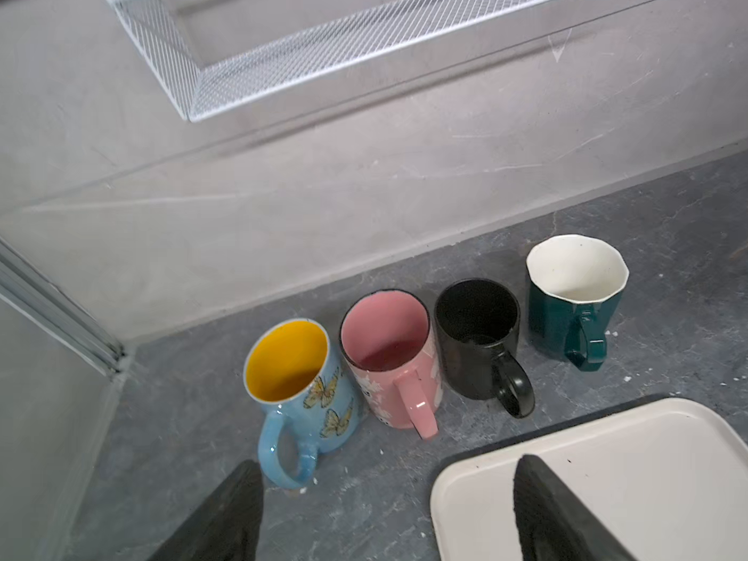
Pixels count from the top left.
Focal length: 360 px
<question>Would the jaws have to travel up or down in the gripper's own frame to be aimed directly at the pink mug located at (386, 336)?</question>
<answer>down</answer>
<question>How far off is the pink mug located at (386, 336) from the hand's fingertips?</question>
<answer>about 0.286 m</answer>
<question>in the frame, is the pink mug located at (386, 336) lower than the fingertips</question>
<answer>no</answer>
